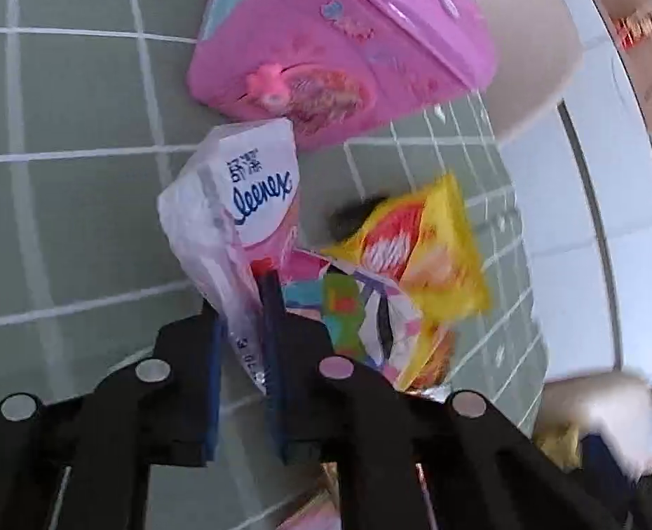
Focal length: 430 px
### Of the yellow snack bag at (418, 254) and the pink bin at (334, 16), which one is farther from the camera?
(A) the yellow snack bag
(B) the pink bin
A

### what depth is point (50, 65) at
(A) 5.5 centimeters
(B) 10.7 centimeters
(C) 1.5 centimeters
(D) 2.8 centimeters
B

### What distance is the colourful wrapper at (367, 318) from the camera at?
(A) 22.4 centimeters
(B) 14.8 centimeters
B

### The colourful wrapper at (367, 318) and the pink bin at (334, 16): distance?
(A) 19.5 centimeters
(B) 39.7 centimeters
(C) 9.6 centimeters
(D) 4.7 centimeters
C

